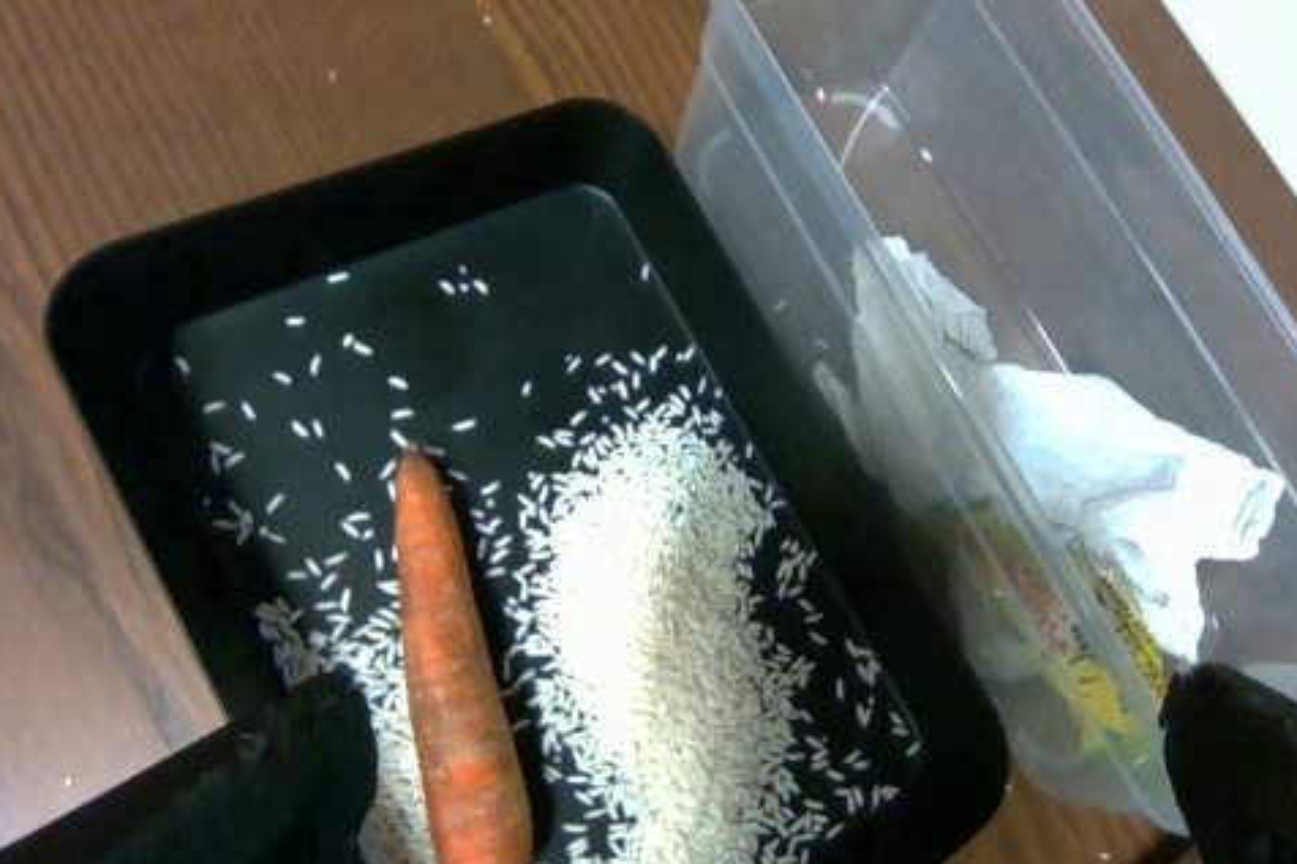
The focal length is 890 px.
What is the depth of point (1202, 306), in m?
0.319
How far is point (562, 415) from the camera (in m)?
0.307
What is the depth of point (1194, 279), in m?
0.317
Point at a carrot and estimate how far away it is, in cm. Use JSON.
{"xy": [475, 794], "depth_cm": 23.9}
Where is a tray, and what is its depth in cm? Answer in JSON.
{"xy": [499, 257], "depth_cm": 31.8}
